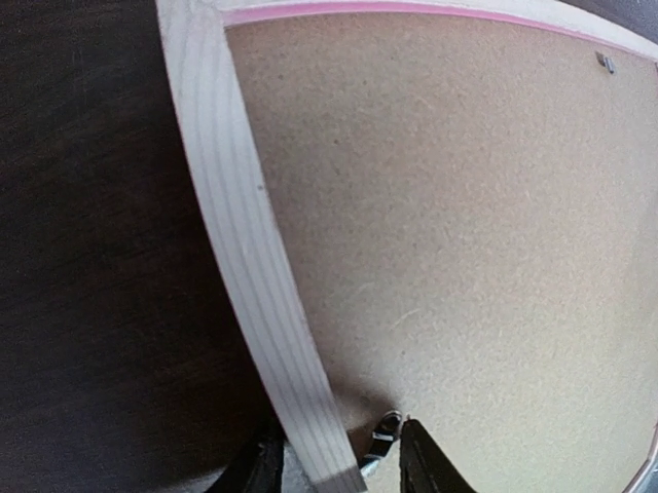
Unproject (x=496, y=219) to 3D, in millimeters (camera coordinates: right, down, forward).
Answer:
(49, -12, 99)

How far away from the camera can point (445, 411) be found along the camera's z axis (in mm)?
101

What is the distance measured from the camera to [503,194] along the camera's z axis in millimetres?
99

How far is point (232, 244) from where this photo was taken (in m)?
0.066

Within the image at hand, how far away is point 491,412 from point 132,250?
5.00 inches

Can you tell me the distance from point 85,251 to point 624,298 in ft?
0.755

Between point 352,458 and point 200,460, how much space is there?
1.80 inches

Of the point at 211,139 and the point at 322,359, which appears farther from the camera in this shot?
the point at 322,359

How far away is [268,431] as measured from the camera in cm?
8.3

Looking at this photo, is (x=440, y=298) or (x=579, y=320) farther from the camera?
(x=579, y=320)

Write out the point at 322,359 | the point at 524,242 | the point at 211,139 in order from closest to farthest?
the point at 211,139
the point at 322,359
the point at 524,242

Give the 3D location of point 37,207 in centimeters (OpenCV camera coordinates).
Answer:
(-7.7, -1.3, 6.5)

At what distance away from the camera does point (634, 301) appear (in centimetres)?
14.8

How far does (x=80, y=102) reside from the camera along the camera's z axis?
6.6cm

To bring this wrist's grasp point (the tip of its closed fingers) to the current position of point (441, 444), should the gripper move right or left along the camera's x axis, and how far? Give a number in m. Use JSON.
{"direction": "right", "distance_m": 0.034}

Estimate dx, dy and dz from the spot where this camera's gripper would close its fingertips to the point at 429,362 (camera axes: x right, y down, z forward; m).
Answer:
(0.026, -0.022, 0.003)

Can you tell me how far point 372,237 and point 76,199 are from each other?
0.251ft

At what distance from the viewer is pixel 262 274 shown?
68 mm

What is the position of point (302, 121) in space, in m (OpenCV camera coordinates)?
(-0.008, -0.032, 0.076)

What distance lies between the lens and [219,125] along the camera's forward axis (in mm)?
62

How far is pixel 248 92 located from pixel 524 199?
0.298ft

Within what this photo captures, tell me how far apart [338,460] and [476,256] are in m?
0.070

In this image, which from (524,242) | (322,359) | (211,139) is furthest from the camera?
(524,242)

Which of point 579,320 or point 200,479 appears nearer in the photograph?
point 200,479

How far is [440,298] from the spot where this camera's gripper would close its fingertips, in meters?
0.050

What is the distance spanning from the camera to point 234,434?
0.292 feet

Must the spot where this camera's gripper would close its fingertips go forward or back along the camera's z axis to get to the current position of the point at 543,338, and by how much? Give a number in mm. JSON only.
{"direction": "forward", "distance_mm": 22}
